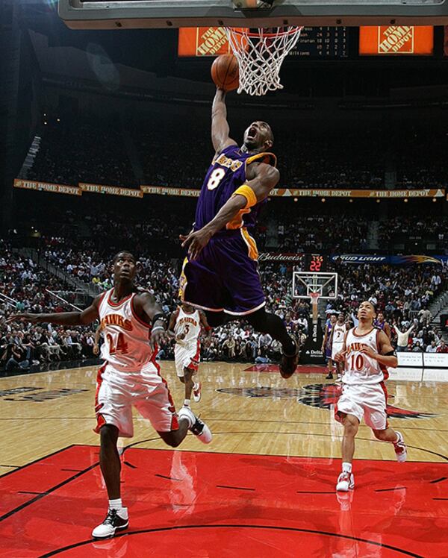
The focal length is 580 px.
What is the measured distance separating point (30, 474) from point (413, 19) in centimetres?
461

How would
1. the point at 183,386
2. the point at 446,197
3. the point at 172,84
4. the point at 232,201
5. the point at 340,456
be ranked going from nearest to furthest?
the point at 232,201 → the point at 340,456 → the point at 183,386 → the point at 446,197 → the point at 172,84

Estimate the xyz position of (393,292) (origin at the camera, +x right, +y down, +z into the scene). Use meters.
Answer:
(7.42, 0.60, 25.55)

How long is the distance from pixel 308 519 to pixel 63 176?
27285 mm

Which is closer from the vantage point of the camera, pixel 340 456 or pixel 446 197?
pixel 340 456

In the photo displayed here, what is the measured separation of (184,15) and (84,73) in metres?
30.5

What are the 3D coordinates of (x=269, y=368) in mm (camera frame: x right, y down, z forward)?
(1374, 2715, 17797)

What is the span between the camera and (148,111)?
34.0m

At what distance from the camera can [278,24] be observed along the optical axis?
151 inches

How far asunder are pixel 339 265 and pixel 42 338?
16.0m

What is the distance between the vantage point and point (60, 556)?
11.0 ft

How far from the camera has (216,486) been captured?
4859mm

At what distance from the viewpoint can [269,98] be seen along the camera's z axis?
1297 inches

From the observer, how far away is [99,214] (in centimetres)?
3150

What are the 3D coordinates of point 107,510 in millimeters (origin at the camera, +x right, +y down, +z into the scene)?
(-796, 1590, 4012)

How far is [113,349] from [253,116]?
103 ft

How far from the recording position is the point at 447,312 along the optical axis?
24.0m

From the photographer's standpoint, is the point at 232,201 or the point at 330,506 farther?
the point at 330,506

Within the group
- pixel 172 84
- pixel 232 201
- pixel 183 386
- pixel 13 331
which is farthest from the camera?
pixel 172 84

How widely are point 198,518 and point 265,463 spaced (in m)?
1.73

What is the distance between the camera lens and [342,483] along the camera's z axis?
4812mm

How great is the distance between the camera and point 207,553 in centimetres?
346
